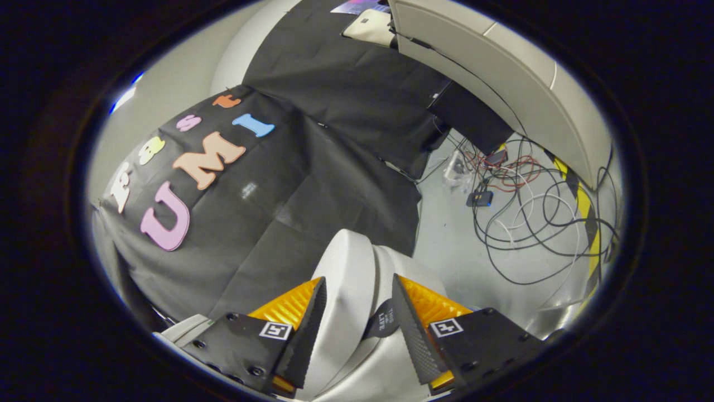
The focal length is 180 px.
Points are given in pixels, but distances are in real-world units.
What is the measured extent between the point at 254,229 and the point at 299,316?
717mm

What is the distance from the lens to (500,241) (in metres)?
0.382

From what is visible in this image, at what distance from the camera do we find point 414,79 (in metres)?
0.779

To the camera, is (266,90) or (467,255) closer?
(467,255)

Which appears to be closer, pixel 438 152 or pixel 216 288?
pixel 216 288

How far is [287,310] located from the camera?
8.3cm

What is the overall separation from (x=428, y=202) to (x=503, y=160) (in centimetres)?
52.3

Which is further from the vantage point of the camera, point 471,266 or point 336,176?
point 336,176

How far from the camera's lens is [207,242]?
21.10 inches

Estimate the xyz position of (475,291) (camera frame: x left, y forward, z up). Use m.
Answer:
(-0.314, 0.376, -0.259)

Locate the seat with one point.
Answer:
(402,267)

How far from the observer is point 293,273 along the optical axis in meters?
0.657

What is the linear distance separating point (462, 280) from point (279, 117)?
1277 mm

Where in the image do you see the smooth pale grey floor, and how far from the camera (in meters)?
(446, 245), 0.623 meters

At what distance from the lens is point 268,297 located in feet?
1.862

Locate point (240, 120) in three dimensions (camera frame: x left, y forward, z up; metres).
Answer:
(0.718, 0.794, 0.600)

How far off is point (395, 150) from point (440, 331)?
3.824 ft

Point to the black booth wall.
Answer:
(334, 167)

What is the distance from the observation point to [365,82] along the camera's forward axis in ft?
2.758

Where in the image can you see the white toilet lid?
(348, 280)

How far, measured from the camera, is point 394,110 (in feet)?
3.139
